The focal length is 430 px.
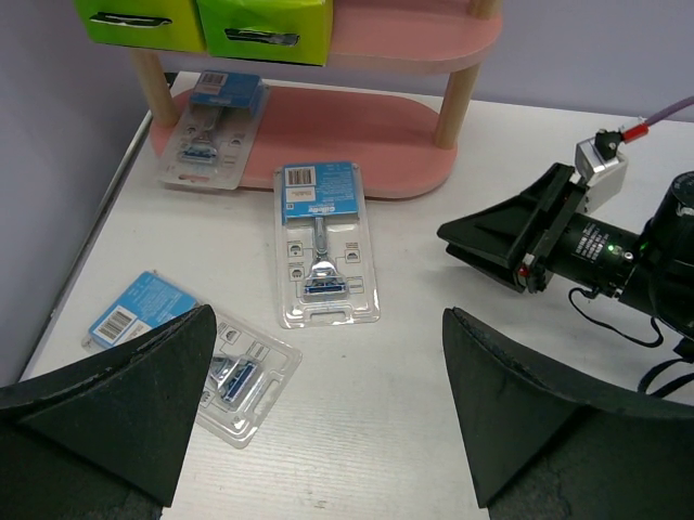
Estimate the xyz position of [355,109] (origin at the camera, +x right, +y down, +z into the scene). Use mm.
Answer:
(14, -210, 578)

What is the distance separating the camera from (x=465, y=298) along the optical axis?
18.26 inches

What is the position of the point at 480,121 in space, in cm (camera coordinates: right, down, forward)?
(20.0, -21.0, 62.3)

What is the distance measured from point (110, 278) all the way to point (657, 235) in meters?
0.498

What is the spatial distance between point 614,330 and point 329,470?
0.330 meters

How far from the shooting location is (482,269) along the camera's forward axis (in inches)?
16.71

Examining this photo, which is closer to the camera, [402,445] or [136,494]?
[136,494]

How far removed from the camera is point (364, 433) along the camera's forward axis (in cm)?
38.4

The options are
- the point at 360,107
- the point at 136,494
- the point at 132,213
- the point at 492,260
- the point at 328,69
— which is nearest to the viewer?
the point at 136,494

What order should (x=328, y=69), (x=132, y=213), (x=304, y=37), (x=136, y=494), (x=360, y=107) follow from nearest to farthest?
(x=136, y=494)
(x=304, y=37)
(x=132, y=213)
(x=360, y=107)
(x=328, y=69)

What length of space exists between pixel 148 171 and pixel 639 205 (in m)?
0.634

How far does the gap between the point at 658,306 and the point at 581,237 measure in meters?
0.072

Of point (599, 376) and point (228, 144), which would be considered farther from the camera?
point (228, 144)

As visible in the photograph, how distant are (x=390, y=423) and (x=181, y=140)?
0.406 metres

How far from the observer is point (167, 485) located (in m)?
0.109

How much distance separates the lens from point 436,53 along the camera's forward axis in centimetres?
38.0

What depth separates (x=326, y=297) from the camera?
1.495 feet

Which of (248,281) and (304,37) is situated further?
(248,281)

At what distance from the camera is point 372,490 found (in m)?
0.360

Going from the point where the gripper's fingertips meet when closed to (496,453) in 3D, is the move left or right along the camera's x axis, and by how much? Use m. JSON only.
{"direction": "right", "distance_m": 0.040}

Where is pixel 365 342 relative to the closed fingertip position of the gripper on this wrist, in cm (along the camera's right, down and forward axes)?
(2.6, 6.2, 28.2)

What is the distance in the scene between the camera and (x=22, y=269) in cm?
43.6

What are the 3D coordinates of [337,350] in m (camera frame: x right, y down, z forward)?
(-0.007, 0.085, 0.426)

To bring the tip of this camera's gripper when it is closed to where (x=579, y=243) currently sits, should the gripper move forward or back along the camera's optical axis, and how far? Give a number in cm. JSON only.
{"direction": "forward", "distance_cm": 18.7}

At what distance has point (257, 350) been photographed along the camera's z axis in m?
0.420

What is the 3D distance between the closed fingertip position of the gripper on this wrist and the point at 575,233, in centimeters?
27.2

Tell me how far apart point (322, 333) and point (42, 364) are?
26.9 cm
